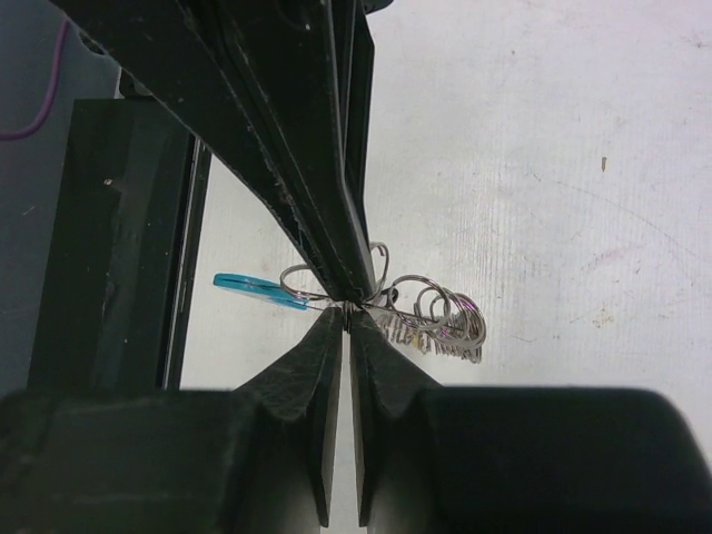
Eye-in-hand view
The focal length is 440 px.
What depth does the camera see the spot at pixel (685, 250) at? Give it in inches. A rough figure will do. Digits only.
13
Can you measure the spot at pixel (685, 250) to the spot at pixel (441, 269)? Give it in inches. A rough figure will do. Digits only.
7
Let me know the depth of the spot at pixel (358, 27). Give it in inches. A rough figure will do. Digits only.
5
